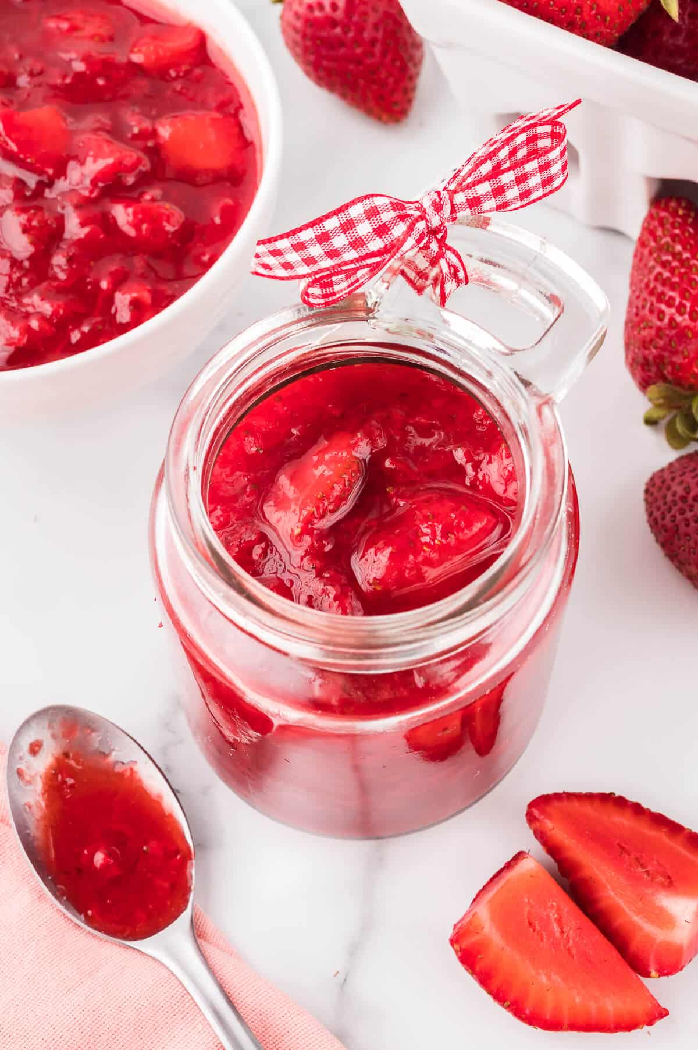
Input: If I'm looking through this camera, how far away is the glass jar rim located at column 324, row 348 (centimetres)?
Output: The glass jar rim located at column 324, row 348 sits about 36.2 centimetres away.
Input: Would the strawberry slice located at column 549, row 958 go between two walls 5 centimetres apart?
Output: Yes.
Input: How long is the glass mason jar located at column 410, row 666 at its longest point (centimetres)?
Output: About 11.9 centimetres.
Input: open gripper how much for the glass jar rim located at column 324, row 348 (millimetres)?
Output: 72 millimetres, roughly.
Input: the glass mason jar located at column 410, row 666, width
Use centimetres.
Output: I'd estimate 7.9 centimetres.
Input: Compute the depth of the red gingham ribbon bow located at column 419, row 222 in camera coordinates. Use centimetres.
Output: 34.6 centimetres from the camera.
